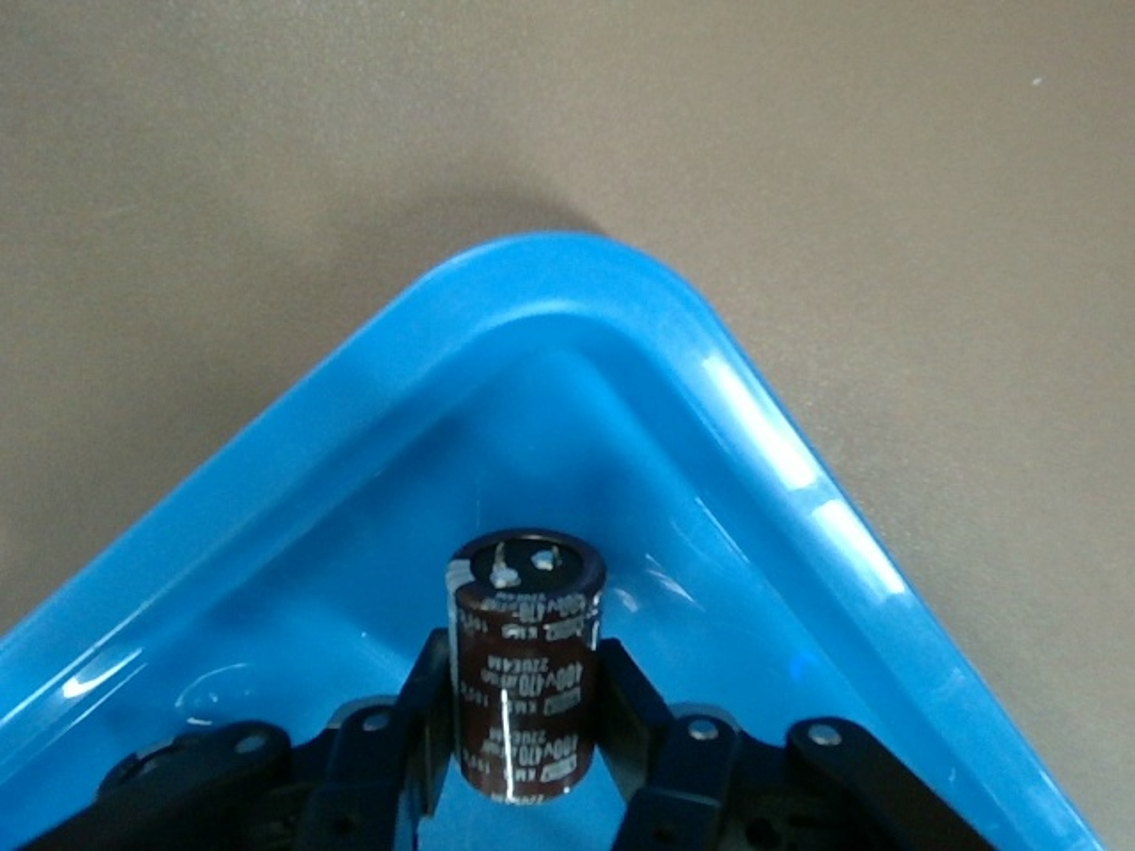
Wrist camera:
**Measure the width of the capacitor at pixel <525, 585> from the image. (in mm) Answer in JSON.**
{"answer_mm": 27}

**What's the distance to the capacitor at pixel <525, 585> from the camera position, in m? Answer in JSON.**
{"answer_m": 0.124}

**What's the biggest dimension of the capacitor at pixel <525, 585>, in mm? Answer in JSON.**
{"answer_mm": 52}

